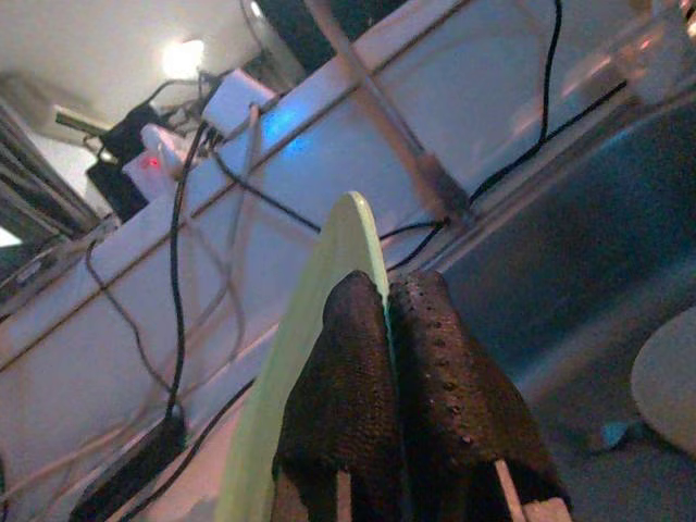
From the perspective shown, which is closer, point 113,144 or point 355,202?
point 355,202

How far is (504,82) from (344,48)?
8.11 inches

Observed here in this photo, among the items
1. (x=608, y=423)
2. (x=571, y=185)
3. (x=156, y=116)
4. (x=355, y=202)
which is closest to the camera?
(x=355, y=202)

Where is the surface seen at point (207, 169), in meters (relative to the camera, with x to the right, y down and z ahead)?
(-0.154, -0.103, 0.473)

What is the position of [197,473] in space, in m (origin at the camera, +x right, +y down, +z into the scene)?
(-0.144, 0.199, 0.414)

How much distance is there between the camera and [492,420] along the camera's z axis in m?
0.059

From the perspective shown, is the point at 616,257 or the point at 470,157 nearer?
the point at 616,257

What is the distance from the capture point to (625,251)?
0.448 meters

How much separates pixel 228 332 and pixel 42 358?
207 mm

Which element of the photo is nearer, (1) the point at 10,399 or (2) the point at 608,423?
(2) the point at 608,423

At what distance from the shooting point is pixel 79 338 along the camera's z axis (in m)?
0.492

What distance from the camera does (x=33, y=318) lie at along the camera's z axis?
19.00 inches

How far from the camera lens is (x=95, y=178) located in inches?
21.17

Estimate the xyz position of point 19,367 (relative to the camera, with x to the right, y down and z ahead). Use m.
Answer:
(-0.374, 0.117, 0.493)

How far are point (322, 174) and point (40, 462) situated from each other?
476 millimetres

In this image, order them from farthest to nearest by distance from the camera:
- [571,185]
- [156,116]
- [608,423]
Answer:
[156,116]
[571,185]
[608,423]

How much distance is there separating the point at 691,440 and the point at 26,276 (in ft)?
1.880

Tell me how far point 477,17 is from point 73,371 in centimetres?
61.6

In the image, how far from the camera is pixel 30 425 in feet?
1.666

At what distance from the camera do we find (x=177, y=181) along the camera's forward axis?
1.565 ft

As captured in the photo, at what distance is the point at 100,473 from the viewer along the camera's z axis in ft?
1.710

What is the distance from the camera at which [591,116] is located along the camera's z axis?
50.3 cm

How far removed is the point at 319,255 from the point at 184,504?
30.6 cm
